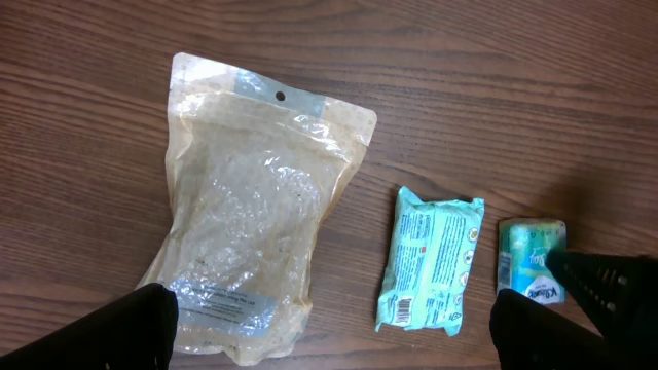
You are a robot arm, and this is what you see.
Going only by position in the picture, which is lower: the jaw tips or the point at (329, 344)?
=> the point at (329, 344)
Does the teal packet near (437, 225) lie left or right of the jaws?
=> right
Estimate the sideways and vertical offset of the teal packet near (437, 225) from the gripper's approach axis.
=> 89 mm to the right, 78 mm down
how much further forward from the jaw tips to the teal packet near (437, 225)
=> 162 mm
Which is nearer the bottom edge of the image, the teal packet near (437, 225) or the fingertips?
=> the fingertips
